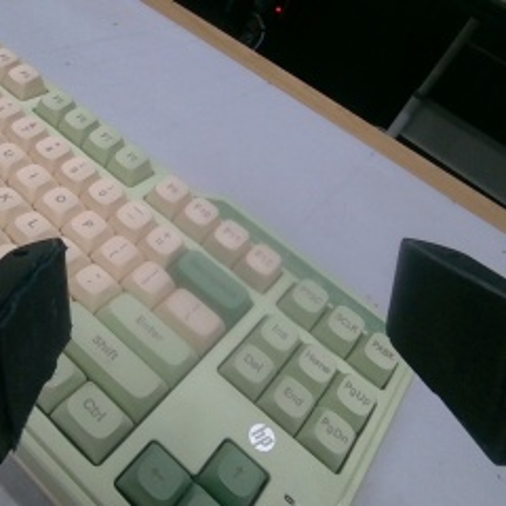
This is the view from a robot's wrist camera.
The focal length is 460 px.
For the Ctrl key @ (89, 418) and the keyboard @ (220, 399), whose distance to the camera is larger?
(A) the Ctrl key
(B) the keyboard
B
